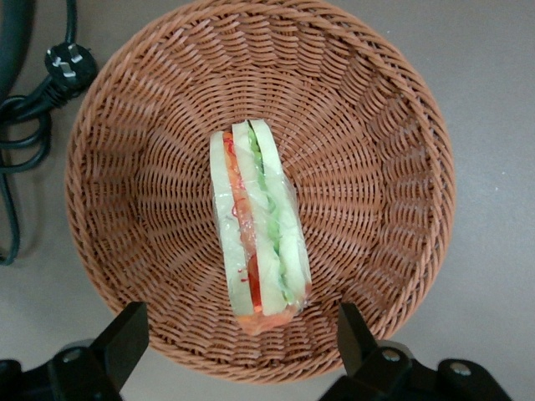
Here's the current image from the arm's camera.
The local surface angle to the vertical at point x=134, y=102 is 30°.
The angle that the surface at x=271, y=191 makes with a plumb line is 44°.
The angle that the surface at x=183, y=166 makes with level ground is 6°.
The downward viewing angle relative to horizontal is 80°.
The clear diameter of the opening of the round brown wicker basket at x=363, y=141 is 27.4 cm.
